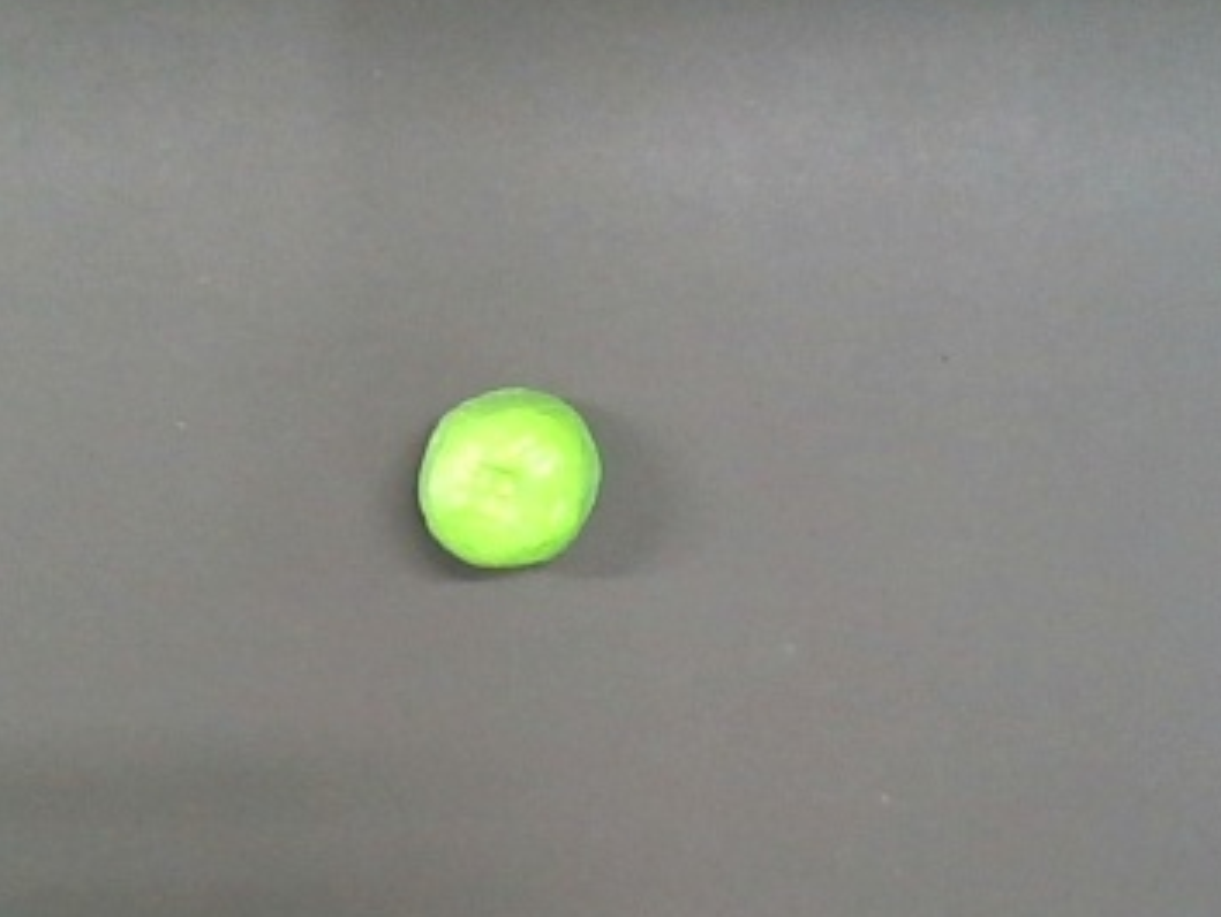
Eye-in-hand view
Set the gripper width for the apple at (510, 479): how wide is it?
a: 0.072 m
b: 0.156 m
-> a
